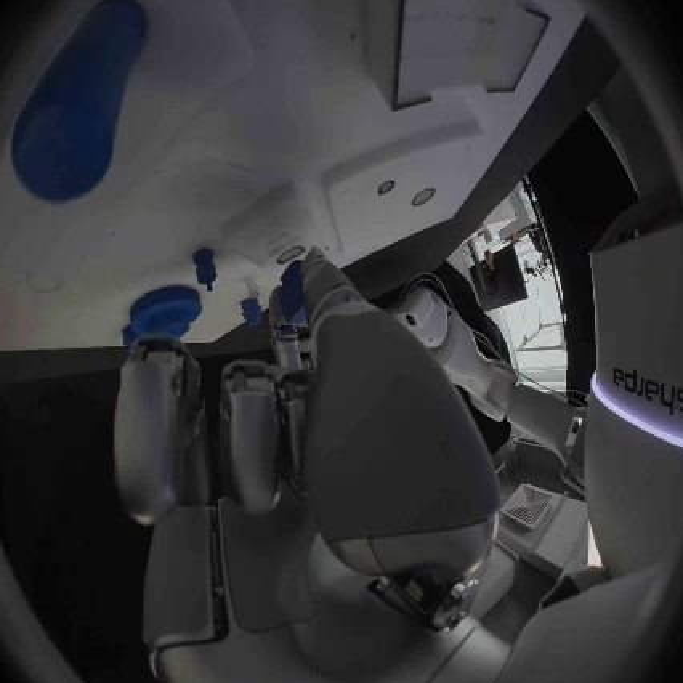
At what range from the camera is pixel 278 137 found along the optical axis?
0.076m

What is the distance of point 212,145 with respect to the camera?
0.200 ft

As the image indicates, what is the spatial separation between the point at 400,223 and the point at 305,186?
129 mm

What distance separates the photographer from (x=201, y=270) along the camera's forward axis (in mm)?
117

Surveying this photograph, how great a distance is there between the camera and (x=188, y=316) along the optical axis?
0.484ft

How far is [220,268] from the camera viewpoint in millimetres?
146

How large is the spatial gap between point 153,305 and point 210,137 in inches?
4.37

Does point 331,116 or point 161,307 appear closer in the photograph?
point 331,116

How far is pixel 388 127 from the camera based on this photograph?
0.092 metres

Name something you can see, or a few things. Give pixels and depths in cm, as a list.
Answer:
- board [270,121]: 6.7 cm

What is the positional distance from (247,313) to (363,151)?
6.96 inches

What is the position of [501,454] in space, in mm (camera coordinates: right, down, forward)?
(2182, 1214, 2314)

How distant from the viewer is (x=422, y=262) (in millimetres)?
466

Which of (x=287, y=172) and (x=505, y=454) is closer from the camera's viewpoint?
(x=287, y=172)

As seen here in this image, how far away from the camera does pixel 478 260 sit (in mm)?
1413

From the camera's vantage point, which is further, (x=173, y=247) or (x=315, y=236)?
(x=315, y=236)

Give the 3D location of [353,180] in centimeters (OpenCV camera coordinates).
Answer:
(0.8, -7.9, 11.7)

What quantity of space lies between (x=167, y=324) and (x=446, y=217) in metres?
0.315
